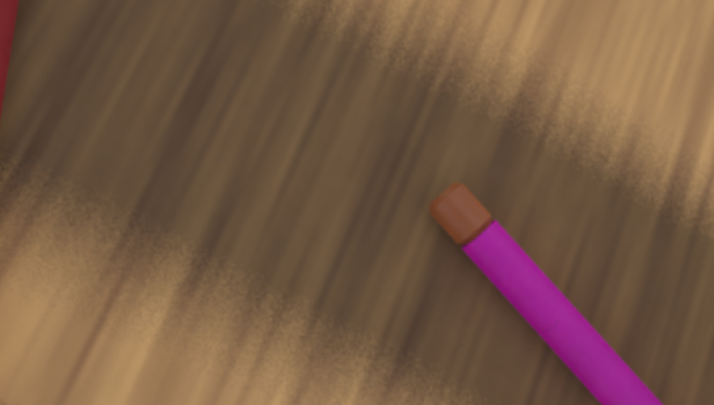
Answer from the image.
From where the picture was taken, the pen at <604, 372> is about 11 centimetres away.
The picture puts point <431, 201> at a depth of 12 centimetres.
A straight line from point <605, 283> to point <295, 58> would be 7 centimetres long.
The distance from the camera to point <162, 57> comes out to 12 centimetres.
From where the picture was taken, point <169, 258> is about 11 centimetres away.
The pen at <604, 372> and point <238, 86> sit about 7 centimetres from each other.
